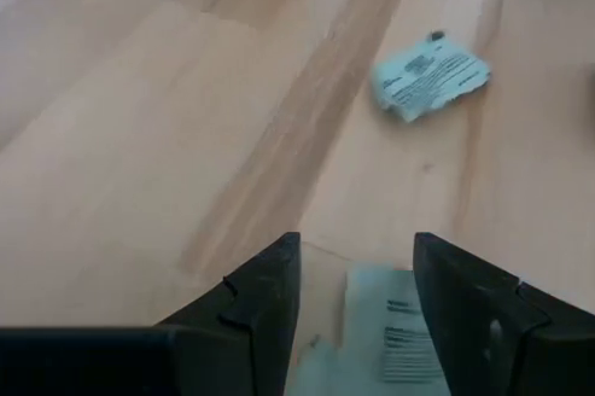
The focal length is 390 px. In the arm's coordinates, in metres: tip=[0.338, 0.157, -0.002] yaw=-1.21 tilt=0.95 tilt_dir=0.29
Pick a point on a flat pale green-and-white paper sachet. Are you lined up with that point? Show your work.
Flat pale green-and-white paper sachet: at (395, 316)
Spot straight below the gripper: (351, 257)
Offset right in the image ≈ 0.011 m
Offset up in the image ≈ -0.017 m
Image right, in the arm's axes = (cos(yaw), sin(yaw)) = (cos(-1.21), sin(-1.21)) = (0.353, -0.936)
Image up, in the arm's axes = (-sin(yaw), cos(yaw)) = (0.936, 0.353)
Move = offset right · image right + offset up · image up = 0.011 · (0.353, -0.936) + (-0.017) · (0.936, 0.353) = (-0.012, -0.016) m
New position = tip + move = (0.338, 0.157) + (-0.012, -0.016) = (0.326, 0.141) m
Distance to move = √((-0.012)² + (-0.016)²) = 0.02000 m
Lined up (within 0.02 m)? 0.02000 ≥ 0.02, so no
